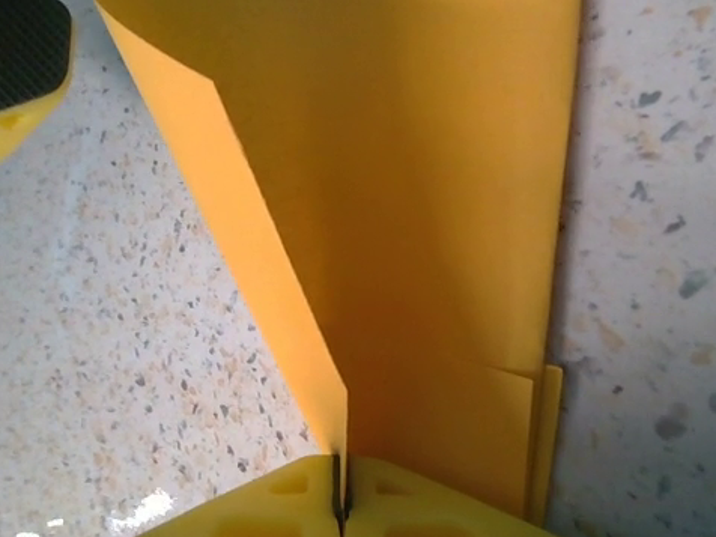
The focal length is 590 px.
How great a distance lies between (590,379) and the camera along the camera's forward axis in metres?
0.076

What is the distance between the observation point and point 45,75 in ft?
0.313

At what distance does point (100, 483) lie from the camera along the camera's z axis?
0.533ft

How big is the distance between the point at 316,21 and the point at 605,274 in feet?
0.191

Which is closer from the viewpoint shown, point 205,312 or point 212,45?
point 212,45

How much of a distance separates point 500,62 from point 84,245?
14.5 centimetres

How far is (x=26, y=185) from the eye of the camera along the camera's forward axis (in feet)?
0.718

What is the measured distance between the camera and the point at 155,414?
0.476ft

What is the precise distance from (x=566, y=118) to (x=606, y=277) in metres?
0.022

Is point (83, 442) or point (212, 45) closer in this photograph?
point (212, 45)

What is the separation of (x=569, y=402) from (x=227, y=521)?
1.80 inches

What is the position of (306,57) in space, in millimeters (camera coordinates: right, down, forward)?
(-8, -34, 94)

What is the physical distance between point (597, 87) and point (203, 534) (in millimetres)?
74

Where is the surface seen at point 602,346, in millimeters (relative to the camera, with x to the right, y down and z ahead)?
(31, 10, 76)

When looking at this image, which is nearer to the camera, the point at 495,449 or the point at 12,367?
the point at 495,449

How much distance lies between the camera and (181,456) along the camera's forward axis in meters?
0.136

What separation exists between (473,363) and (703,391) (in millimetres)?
28

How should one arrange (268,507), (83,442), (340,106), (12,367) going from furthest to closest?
(12,367) → (83,442) → (340,106) → (268,507)

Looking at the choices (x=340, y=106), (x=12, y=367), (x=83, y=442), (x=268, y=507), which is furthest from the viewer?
(x=12, y=367)

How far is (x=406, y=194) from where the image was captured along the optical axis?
8.8 centimetres

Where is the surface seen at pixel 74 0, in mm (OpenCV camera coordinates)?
(-99, -94, 201)

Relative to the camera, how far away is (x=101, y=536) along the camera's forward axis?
6.28 inches

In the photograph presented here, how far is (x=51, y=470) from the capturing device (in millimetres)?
185
